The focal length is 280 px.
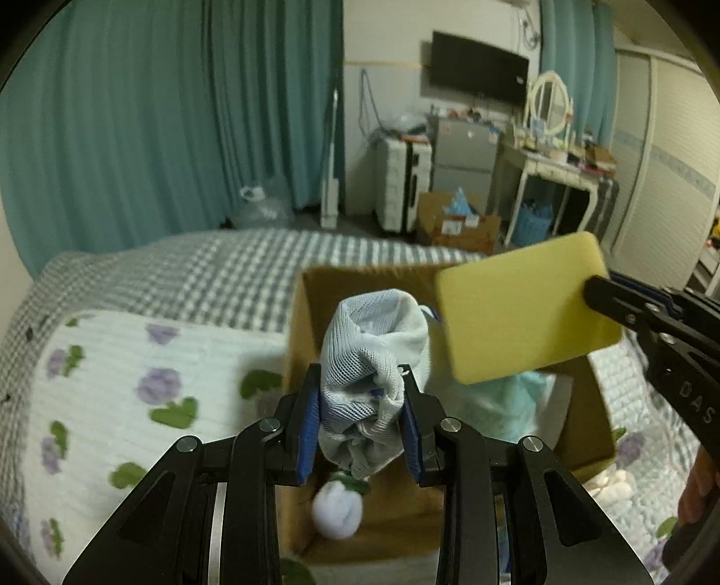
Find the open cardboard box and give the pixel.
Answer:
(306,315)

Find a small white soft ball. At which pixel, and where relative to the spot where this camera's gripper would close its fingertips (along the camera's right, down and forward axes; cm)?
(338, 513), offset (-1.2, 10.3, 1.2)

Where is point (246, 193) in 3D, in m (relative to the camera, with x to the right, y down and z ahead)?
(-0.590, -0.581, 1.313)

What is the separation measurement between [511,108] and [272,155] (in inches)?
70.82

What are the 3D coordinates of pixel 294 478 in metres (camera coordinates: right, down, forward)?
(-0.016, 0.046, 0.061)

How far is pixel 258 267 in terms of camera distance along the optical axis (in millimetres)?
355

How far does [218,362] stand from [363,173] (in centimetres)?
187.9

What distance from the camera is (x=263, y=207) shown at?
135.6 cm

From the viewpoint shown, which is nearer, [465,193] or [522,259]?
[522,259]

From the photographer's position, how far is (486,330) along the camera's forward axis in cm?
13.8

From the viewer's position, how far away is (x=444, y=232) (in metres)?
1.358

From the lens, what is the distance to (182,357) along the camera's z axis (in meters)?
0.237

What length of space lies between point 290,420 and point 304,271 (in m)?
0.132

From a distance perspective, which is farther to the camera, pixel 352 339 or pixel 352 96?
pixel 352 96

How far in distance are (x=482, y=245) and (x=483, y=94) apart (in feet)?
3.631

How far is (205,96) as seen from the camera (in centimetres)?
126.3

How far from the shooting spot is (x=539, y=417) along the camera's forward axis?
16.7 centimetres

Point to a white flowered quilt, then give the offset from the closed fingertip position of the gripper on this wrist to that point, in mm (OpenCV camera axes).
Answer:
[135, 383], offset (-212, 42, 63)

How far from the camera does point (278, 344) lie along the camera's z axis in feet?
0.917

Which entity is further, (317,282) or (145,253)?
(145,253)

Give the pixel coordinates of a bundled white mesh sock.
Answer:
[374, 360]

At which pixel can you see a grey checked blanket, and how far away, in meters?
(203, 270), 0.348 meters
